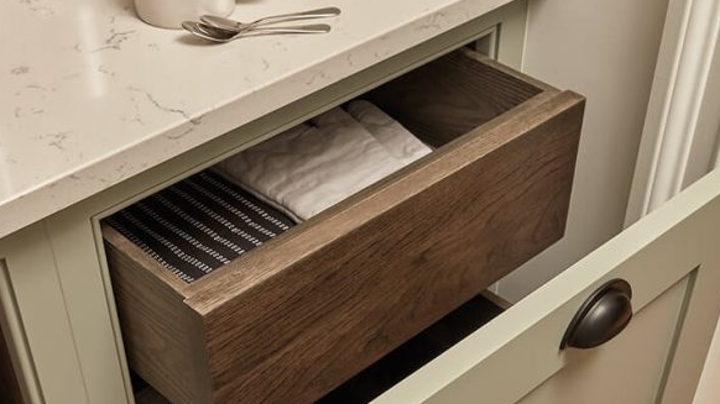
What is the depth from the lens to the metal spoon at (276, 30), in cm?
91.8
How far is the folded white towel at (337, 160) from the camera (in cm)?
102.4
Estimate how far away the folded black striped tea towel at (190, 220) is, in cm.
98.7
